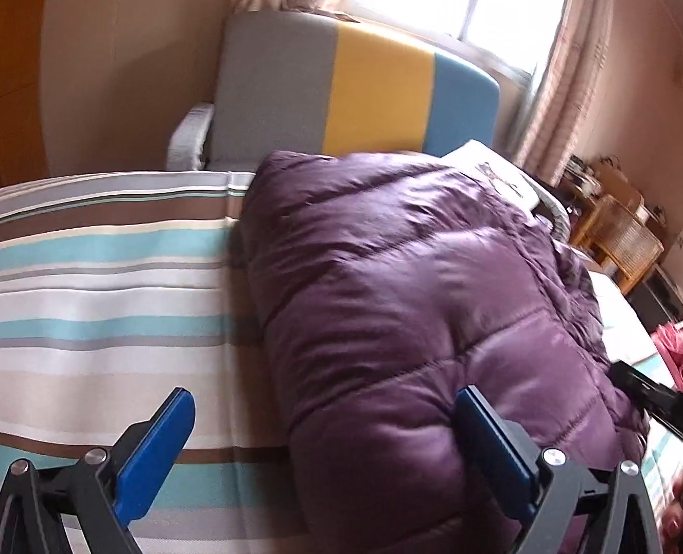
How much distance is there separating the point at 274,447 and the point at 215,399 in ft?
0.135

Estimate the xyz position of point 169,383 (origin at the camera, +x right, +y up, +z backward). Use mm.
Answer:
(-95, -58, -150)

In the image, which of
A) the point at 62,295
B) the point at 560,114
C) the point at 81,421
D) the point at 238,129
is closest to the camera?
the point at 81,421

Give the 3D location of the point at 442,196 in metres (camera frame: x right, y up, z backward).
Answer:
(0.067, 0.054, -0.199)

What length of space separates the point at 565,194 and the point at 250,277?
195.6 centimetres

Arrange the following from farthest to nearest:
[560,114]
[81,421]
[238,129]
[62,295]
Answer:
[560,114] → [238,129] → [62,295] → [81,421]

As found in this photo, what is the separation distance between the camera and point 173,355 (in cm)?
16.5

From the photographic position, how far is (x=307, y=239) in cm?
17.1

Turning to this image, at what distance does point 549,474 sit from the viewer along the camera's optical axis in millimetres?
55

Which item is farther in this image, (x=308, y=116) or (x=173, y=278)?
(x=308, y=116)

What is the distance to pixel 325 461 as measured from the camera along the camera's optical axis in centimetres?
10.2

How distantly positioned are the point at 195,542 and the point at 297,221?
0.178m

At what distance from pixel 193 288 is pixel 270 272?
0.241 ft

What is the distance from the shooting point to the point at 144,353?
15.9 cm

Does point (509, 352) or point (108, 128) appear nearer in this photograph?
point (509, 352)

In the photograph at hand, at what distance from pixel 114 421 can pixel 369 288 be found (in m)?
0.149

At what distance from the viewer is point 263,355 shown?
7.27 inches

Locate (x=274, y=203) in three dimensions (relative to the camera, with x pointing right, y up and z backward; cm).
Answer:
(-4.4, 5.0, -20.6)

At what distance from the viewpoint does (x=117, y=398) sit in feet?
0.432

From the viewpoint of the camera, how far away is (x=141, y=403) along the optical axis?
13.5 cm

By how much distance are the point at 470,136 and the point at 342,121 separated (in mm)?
569

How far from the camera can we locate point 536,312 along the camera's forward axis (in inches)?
5.88

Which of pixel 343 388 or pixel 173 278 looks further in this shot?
pixel 173 278
